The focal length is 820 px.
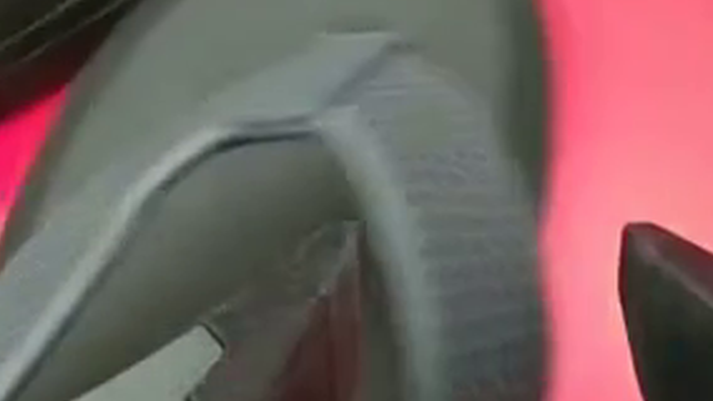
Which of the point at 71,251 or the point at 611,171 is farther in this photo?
the point at 611,171

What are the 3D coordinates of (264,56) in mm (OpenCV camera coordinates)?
(-20, -32, 176)

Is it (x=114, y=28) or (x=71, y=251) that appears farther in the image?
(x=114, y=28)

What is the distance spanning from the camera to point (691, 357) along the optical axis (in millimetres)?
83

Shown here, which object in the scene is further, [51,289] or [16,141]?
[16,141]

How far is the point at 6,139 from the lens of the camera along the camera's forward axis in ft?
0.659

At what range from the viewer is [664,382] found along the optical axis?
9.1 centimetres

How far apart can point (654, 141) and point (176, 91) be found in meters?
0.106

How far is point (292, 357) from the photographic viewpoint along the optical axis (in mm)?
70

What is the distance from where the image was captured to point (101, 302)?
12.8cm

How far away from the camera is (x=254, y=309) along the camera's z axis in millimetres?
79

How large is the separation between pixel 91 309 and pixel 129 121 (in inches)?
2.41

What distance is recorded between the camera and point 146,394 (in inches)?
2.51

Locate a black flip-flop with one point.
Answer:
(307, 136)

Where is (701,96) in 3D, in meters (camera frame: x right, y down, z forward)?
(0.079, -0.024, 0.180)

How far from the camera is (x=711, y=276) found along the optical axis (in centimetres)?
8.4

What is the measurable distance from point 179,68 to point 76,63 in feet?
0.113

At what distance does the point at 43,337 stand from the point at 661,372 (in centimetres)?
8.5
